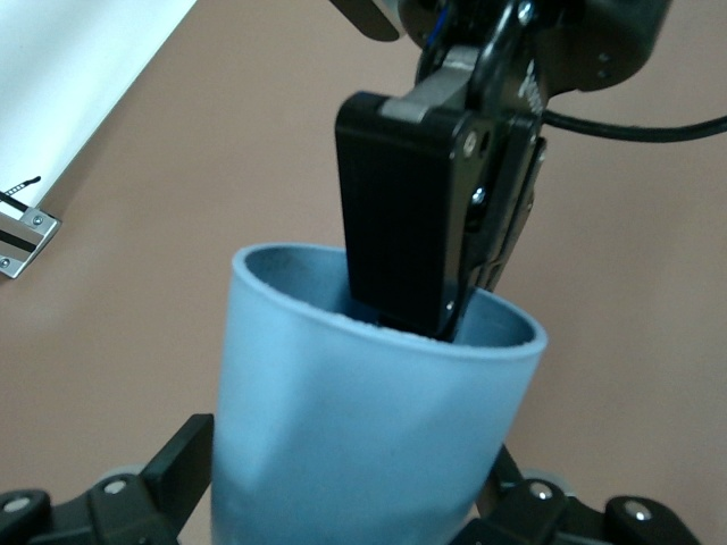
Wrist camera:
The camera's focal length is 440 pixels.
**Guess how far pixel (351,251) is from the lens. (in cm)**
11.4 centimeters

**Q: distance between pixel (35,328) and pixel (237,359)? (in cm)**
52.0 centimeters

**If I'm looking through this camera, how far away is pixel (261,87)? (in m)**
0.571 meters

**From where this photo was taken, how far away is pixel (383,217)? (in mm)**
102 millimeters

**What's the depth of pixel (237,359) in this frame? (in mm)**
99 millimeters

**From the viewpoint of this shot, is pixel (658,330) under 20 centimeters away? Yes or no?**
No

